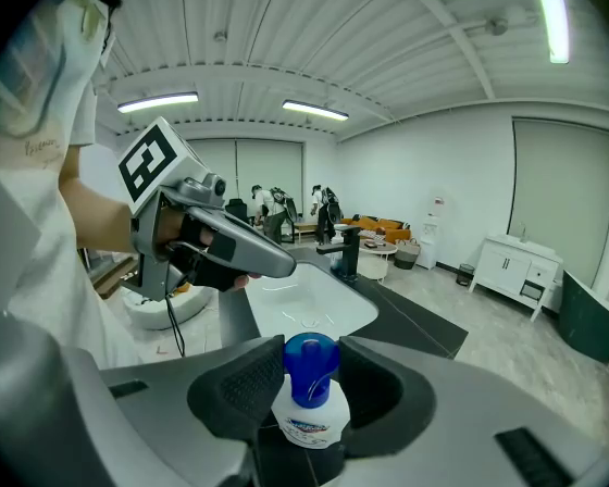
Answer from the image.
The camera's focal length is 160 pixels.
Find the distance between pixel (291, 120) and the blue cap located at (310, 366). 4.70 m
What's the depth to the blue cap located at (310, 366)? 0.09 m
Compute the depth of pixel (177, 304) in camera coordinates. 1.27 m
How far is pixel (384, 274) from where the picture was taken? 2.10 m
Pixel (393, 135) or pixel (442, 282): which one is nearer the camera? pixel (442, 282)
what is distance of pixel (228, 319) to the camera 0.36 m
